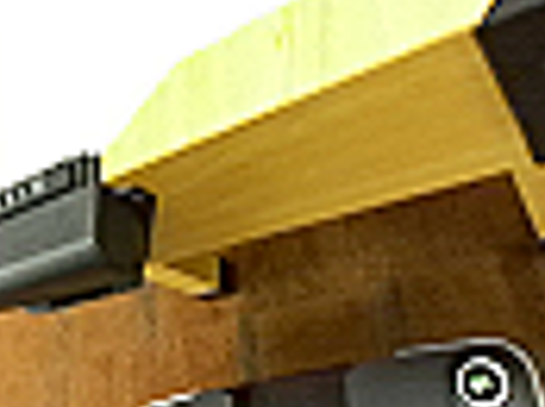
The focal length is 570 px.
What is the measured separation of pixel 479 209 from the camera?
1.017 m

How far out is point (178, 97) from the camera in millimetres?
343

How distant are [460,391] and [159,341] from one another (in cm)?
83.4

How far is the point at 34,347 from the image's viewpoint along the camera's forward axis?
5.285 feet

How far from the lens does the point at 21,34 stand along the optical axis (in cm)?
49.3

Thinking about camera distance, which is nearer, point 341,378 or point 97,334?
point 341,378

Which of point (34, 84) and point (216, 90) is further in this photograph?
point (34, 84)

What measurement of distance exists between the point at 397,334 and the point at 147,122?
781 millimetres

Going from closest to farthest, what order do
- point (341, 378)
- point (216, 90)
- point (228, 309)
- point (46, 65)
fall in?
point (216, 90) < point (46, 65) < point (341, 378) < point (228, 309)

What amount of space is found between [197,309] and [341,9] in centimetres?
108.6

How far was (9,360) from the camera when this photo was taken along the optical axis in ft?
5.448

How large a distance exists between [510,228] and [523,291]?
108mm

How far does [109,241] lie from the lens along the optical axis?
1.148 feet

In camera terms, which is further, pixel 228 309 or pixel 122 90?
pixel 228 309

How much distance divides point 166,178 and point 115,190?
39 millimetres

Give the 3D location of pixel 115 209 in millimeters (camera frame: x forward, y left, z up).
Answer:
(365, 103, -4)

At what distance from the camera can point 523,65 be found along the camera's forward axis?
251 millimetres

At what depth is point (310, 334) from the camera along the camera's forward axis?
1113 mm

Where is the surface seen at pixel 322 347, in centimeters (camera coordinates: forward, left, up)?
(108.8, -9.5, -27.9)

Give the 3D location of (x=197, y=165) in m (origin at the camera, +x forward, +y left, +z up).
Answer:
(0.345, 0.046, 0.023)

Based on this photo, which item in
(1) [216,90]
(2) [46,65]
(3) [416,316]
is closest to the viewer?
(1) [216,90]

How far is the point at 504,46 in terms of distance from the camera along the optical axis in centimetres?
24.5

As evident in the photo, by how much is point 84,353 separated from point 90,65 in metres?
1.232
